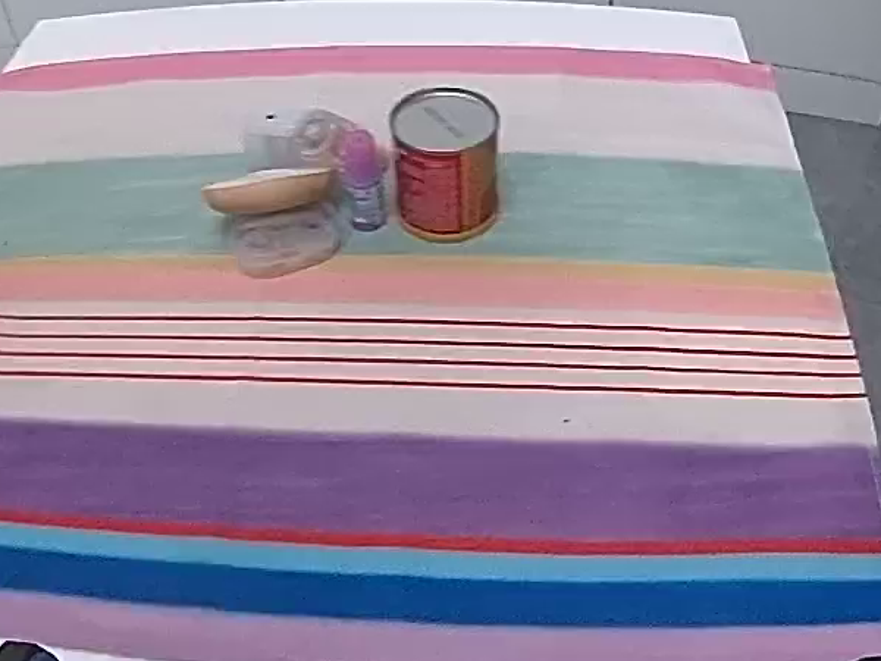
1. For this image, determine the depth of the red can at (448, 131).
The red can at (448, 131) has a depth from the camera of 430 millimeters.
2. How far away from the viewer does the striped cloth at (579, 442) sit?
From the lens, the striped cloth at (579, 442) is about 395 millimeters away.
3. Determine the length of the red can at (448, 131).
The actual length of the red can at (448, 131) is close to 81 millimeters.
